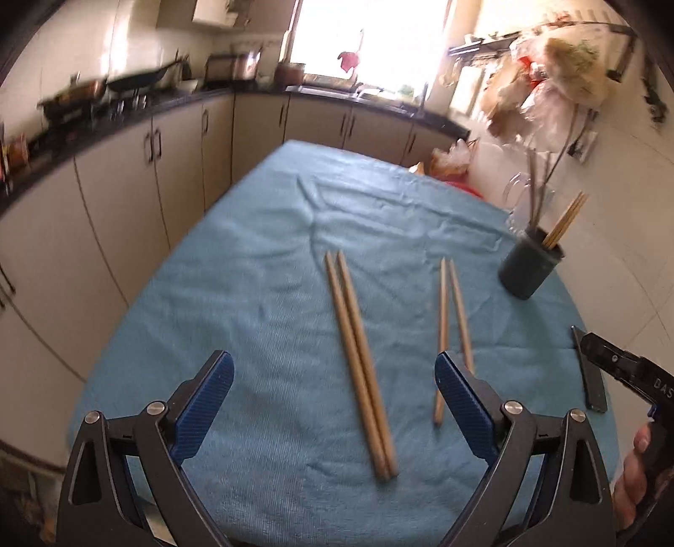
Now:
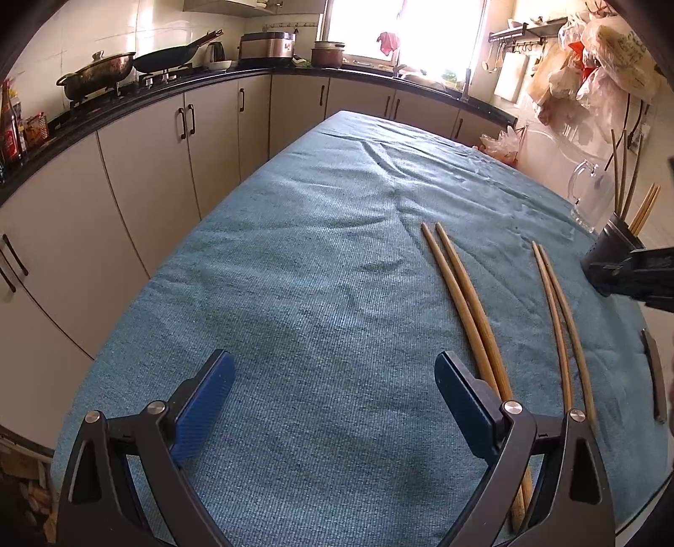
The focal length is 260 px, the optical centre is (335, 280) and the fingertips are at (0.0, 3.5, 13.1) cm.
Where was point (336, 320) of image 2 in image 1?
[250, 325]
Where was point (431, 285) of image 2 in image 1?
[323, 299]
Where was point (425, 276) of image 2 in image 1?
[319, 293]
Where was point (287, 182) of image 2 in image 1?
[228, 222]
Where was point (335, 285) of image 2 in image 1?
[252, 301]
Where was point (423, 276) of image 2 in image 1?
[318, 293]
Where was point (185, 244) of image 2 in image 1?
[158, 274]
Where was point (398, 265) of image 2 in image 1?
[300, 285]
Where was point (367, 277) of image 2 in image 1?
[275, 294]
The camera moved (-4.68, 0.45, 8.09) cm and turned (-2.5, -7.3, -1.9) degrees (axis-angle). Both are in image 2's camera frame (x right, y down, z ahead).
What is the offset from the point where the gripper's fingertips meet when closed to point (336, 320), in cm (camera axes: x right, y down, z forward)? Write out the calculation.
In image 1: (250, 325)
Lens distortion: too large to triangulate
Depth by eye ≈ 13.9 cm
Right of the camera = (x - centre x) · depth / focal length = (336 - 335) · 13.9 / 260 = 0.1 cm
Down from the camera = (y - centre y) · depth / focal length = (320 - 280) · 13.9 / 260 = 2.1 cm
From the fingertips = (right, down, depth) - fingertips = (0.1, 2.1, 13.9) - (0.0, 3.5, 13.1) = (0.1, -1.4, 0.8) cm
Would closing now pinch that exact spot? maybe
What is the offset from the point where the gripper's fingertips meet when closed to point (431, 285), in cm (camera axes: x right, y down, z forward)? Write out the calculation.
In image 1: (323, 299)
Lens distortion: too large to triangulate
Depth by eye ≈ 17.0 cm
Right of the camera ≈ 6.7 cm
Down from the camera ≈ 0.3 cm
From the fingertips = (right, down, depth) - fingertips = (6.7, 0.3, 17.0) - (0.0, 3.5, 13.1) = (6.7, -3.2, 3.9) cm
Would closing now pinch that exact spot? no
